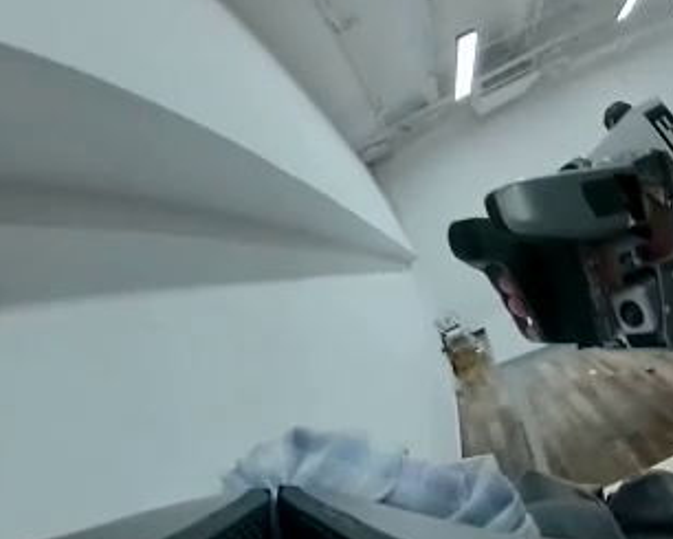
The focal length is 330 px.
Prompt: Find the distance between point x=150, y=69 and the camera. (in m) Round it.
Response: ~0.33 metres.

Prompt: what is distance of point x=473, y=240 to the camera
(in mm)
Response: ~205 millimetres.

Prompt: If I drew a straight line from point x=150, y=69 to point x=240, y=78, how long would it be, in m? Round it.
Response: ~0.45 metres.

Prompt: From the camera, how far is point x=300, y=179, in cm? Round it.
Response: ~67 centimetres.

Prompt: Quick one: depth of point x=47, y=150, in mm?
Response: ~250 millimetres.

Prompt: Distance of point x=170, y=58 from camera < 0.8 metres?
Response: Yes.

